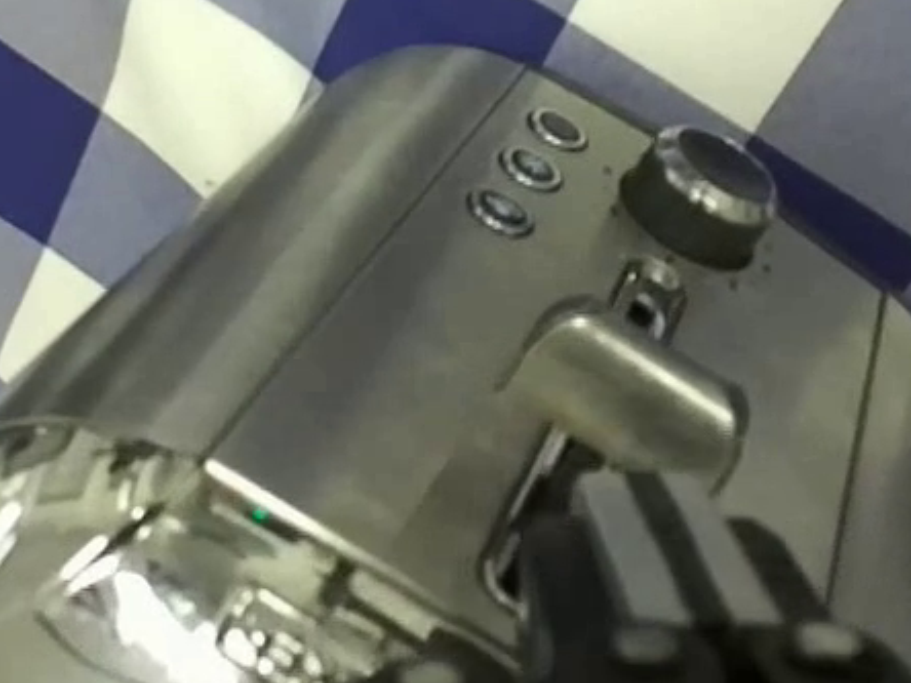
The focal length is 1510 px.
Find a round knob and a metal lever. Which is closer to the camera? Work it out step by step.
Round knob: at (700, 197), depth: about 26.3 cm
Metal lever: at (639, 394), depth: about 22.4 cm
Compare the depths: 22.4 < 26.3
Answer: metal lever
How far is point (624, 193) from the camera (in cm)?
27.3
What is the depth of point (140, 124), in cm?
36.2
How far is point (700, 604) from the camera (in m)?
0.140
